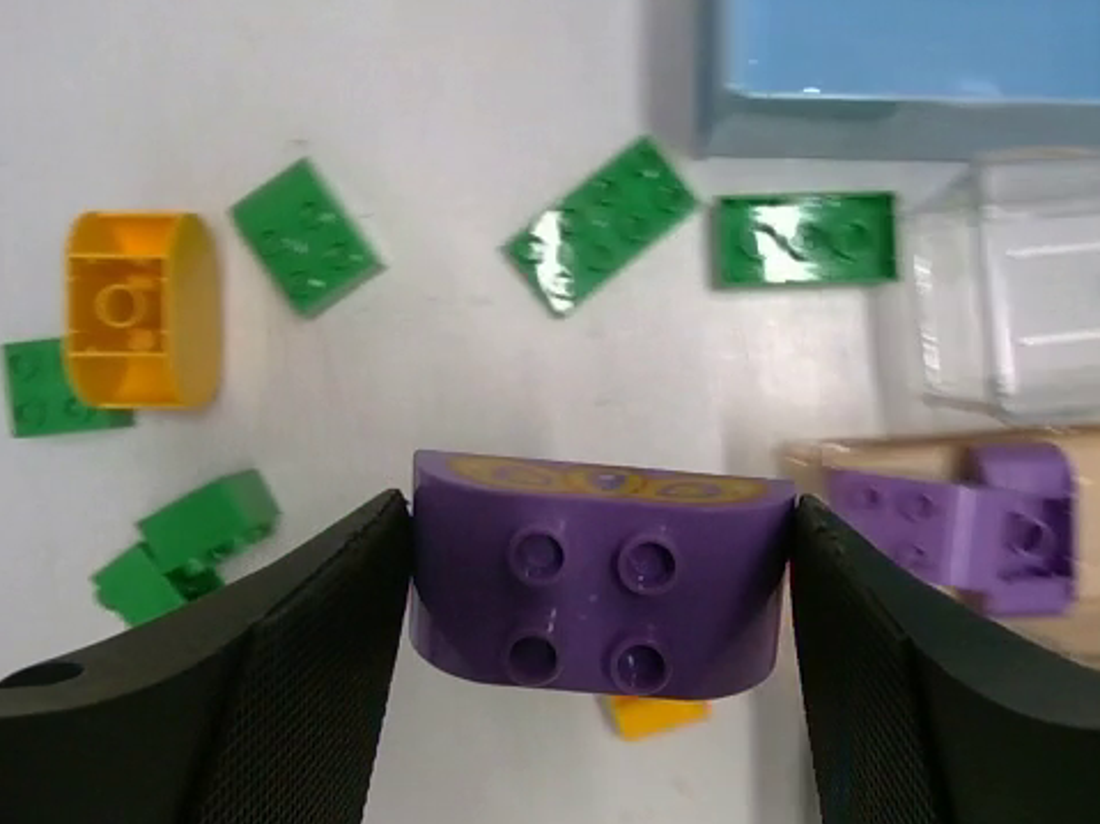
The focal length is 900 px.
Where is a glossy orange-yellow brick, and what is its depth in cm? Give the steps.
Position in the image: (141, 350)
Endpoints: (143, 214), (143, 407)
Size in the image = 407 - 214 = 193 px
True size ~ 6.3 cm
Distance = focal length * true size / size in the image = 900 * 6.3 / 193 = 29.4 cm
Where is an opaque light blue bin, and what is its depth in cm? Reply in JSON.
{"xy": [922, 5], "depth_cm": 32.1}
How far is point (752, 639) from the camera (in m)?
0.13
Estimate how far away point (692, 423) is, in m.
0.32
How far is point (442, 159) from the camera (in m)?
0.32
